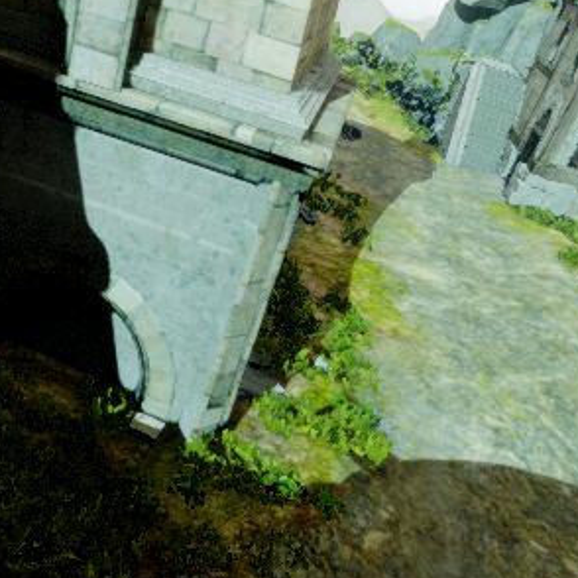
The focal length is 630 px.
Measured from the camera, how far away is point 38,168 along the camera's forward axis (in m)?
8.10

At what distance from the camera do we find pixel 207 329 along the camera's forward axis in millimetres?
8856

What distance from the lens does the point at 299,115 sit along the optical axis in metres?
7.33

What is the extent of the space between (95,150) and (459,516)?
801 cm

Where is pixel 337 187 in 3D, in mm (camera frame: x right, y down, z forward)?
(1488, -3500, 22237)

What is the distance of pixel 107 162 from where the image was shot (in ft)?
26.0

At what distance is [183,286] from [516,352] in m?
9.47

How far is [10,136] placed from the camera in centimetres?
795

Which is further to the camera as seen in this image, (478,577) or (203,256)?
(478,577)

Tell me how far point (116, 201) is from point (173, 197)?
0.82m

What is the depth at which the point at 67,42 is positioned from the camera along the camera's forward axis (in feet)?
22.9

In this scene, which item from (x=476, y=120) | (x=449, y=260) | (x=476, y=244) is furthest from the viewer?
(x=476, y=120)

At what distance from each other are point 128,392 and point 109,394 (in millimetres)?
523

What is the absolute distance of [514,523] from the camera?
10977 mm

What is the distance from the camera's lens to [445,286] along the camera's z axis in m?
17.3

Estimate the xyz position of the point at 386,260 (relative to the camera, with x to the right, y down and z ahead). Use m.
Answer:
(2.56, -0.80, 18.16)

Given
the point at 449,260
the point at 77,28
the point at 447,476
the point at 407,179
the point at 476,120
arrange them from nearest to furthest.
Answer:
1. the point at 77,28
2. the point at 447,476
3. the point at 449,260
4. the point at 407,179
5. the point at 476,120

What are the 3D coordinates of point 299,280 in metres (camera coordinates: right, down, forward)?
(0.14, -0.21, 15.03)

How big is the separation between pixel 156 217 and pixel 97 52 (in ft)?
7.15

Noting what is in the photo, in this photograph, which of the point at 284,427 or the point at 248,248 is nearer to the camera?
the point at 248,248

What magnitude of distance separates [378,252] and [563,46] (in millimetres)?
16057

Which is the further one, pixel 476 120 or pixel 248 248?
pixel 476 120

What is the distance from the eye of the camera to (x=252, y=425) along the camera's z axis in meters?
10.5
